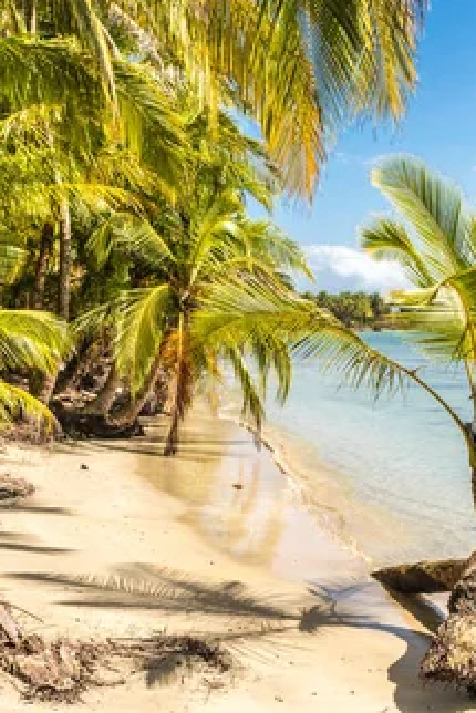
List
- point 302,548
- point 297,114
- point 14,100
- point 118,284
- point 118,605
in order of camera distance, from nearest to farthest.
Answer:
point 297,114 → point 118,605 → point 14,100 → point 302,548 → point 118,284

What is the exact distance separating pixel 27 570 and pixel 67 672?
1.99 m

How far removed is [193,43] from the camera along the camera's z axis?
4598 millimetres

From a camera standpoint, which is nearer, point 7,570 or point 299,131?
point 299,131

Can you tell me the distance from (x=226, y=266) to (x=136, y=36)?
380 centimetres

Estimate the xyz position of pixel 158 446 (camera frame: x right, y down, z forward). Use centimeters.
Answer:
(-142, 159, 1413)

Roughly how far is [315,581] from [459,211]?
11.7 ft

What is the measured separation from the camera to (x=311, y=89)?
12.7 ft

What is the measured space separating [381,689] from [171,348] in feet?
24.3

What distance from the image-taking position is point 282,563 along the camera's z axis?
7.55 meters

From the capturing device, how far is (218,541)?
8127 millimetres

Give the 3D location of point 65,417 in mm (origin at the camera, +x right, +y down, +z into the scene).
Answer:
(-3086, 1063, 14157)

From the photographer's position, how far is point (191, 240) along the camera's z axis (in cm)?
1291

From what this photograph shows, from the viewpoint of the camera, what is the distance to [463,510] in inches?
430

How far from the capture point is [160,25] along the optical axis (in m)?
5.26

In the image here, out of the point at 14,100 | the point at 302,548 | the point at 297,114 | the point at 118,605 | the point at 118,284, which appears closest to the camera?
the point at 297,114

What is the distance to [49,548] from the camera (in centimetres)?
680

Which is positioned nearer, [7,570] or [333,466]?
[7,570]

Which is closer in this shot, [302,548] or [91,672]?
[91,672]

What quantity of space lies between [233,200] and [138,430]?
480cm

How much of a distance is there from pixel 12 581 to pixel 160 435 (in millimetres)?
9760

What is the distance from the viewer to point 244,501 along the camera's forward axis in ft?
34.0

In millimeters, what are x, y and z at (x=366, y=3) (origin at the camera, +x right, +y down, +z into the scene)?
(627, -1729, 3597)
